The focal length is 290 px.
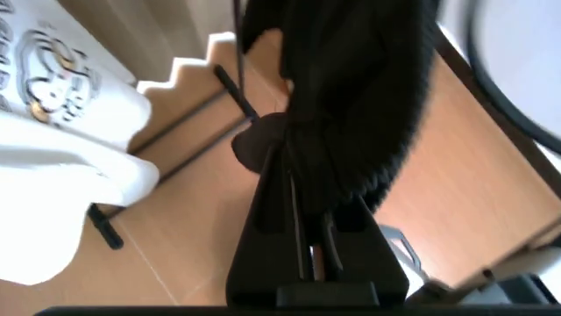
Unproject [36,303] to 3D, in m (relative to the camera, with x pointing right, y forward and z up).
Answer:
(-0.891, 1.065, -0.540)

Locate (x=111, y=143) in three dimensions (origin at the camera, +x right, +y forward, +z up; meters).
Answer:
(-0.441, 0.769, 0.039)

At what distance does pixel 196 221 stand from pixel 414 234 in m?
0.933

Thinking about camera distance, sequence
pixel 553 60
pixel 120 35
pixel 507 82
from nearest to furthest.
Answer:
pixel 120 35 < pixel 553 60 < pixel 507 82

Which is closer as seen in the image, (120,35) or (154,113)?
(120,35)

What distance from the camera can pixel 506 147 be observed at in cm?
136.7

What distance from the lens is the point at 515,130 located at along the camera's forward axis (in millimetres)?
1301

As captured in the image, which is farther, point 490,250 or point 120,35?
point 490,250

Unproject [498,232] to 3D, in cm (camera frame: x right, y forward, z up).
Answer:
(100.6, 128.7, -33.6)

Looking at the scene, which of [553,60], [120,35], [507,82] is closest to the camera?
[120,35]

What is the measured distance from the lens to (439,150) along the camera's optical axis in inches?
52.35

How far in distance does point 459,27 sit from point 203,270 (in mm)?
1524

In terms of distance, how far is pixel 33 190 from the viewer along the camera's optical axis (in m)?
0.337

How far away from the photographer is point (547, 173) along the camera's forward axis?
1301 mm

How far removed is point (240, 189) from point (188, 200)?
0.218m

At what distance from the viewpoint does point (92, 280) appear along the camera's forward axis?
3.597 ft

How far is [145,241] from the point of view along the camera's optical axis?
113.9cm

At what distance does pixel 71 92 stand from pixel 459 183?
1470mm

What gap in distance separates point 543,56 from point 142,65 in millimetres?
1490

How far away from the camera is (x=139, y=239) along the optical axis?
44.81 inches

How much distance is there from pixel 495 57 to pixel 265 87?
39.55 inches

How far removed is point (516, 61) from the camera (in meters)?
1.162
